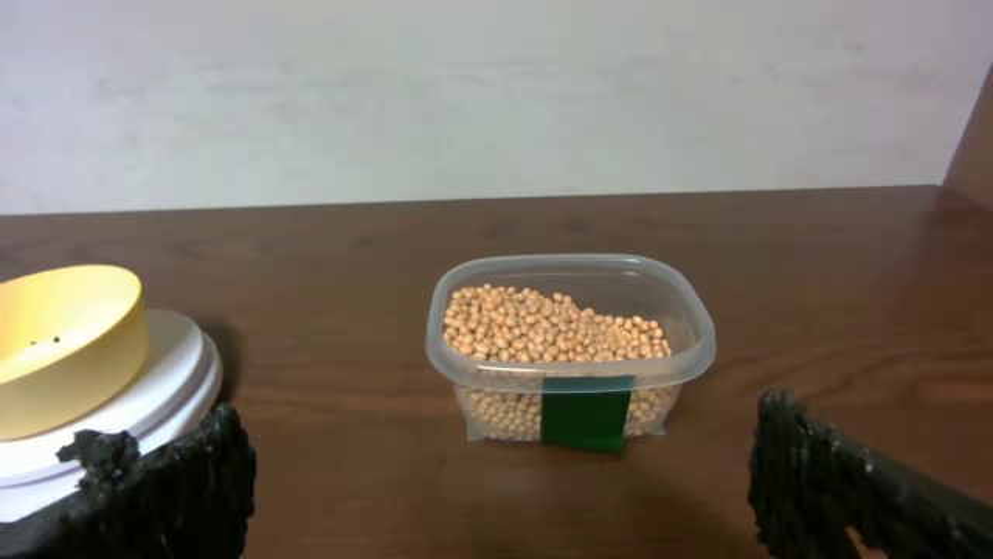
Operator: How far should the end effector advance along its axis to be level with the pale yellow bowl at (70, 364)? A rough figure will do. Say it as you would aloud.
Robot: fourteen centimetres
Operator: Looking at this frame, how far are the fingertips from the white scale at (160, 406)? A rough figure will do. Say it as you would aloud.
Robot: twenty-seven centimetres
Operator: How distant is the green label at (584, 412) from the gripper fingertips? A rough figure will do. Say it as you would aloud.
Robot: eighteen centimetres
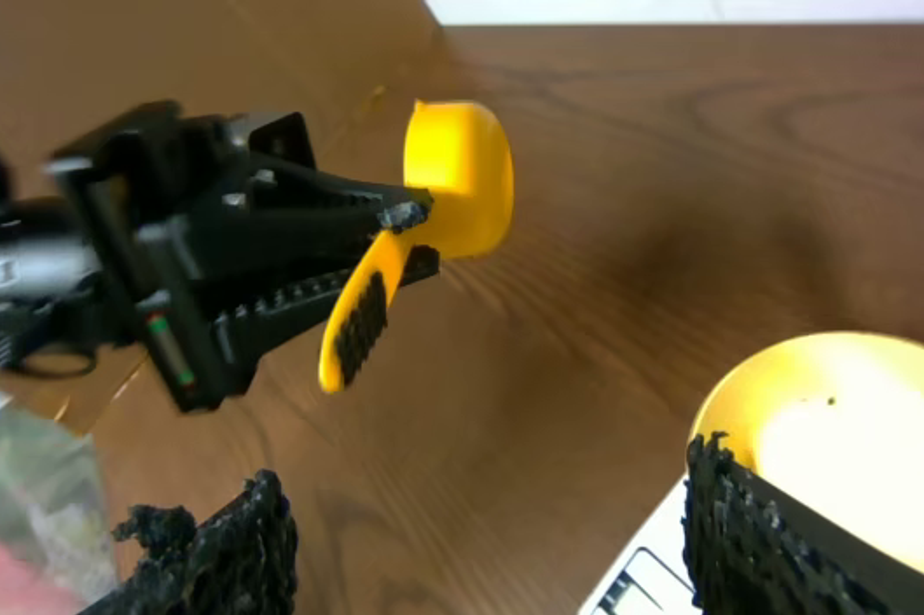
Operator: How far should the end effector advance along its axis to be level with the pale yellow bowl at (867, 421)? A rough figure will do. Say it as you would aloud.
Robot: fourteen centimetres
